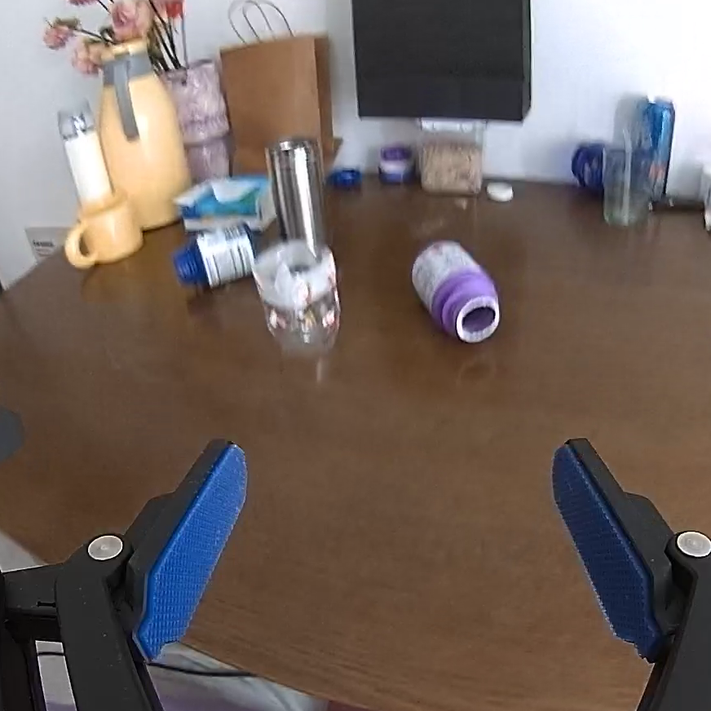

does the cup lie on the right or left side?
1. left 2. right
1
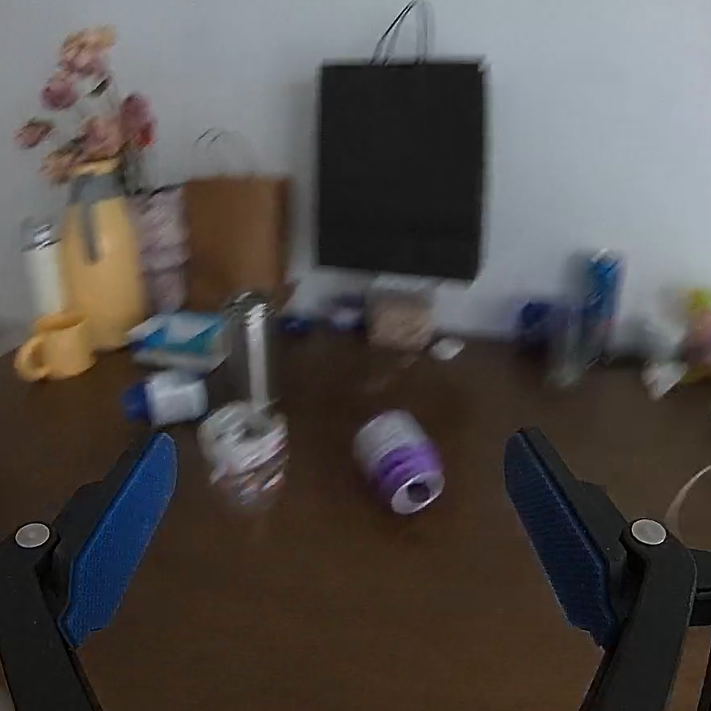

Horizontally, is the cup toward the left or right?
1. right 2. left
2
